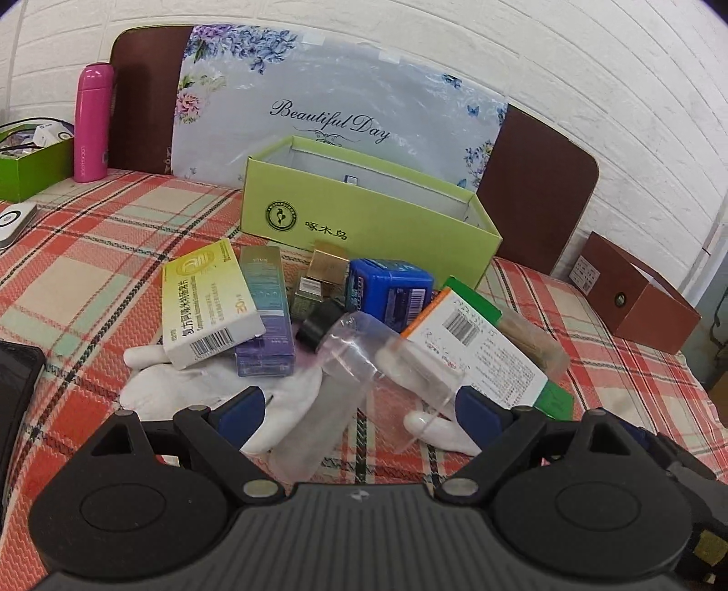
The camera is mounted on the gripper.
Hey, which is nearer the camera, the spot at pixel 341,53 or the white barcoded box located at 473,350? The white barcoded box located at 473,350 is in front.
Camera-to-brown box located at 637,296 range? Roughly 395 millimetres from the viewpoint.
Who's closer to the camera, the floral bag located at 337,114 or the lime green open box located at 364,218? The lime green open box is nearer.
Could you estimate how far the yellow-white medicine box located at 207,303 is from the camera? Depth: 211 millimetres.
